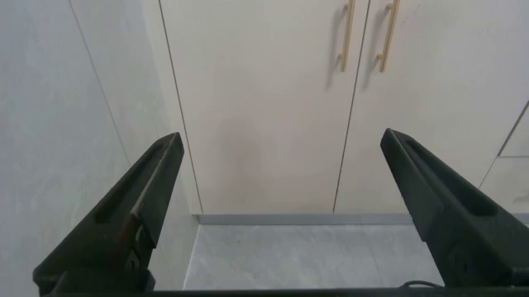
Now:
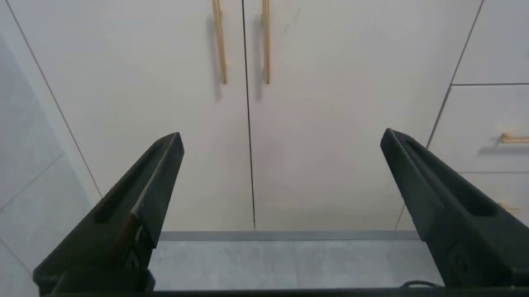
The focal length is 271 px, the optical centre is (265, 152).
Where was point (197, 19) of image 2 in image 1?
[327, 12]
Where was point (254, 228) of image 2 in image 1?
[332, 211]
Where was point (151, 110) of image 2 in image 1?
[265, 96]
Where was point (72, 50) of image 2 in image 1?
[205, 39]
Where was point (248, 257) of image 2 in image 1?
[322, 239]
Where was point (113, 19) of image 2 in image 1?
[251, 11]
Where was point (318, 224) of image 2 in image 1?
[392, 207]
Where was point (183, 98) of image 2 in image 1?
[297, 85]
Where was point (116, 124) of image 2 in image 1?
[229, 109]
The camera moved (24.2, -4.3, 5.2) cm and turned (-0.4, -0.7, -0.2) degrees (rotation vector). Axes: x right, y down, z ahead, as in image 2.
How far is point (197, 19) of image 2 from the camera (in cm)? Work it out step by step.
Same point in image 1: (327, 12)
Lens distortion: small
Without the rotation = (327, 12) rotated by (0.4, 0.7, 0.2) degrees = (331, 9)
Parallax in x = 331 - 197 = 134 px
Pixels from centre = 331 - 265 = 66 px
Depth = (focal length * move right - pixels from centre * move ahead) / parallax = (271 * 24.2 - 66 * 5.2) / 134 = (6558.2 - 343.2) / 134 = 6215 / 134 = 46.4 cm
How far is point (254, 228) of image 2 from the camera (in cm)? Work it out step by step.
Same point in image 1: (332, 211)
Lens distortion: small
Without the rotation = (332, 211) rotated by (0.4, 0.7, 0.2) degrees = (335, 209)
Parallax in x = 335 - 254 = 81 px
Pixels from centre = 335 - 265 = 70 px
Depth = (focal length * move right - pixels from centre * move ahead) / parallax = (271 * 24.2 - 70 * 5.2) / 81 = (6558.2 - 364) / 81 = 6194.2 / 81 = 76.5 cm
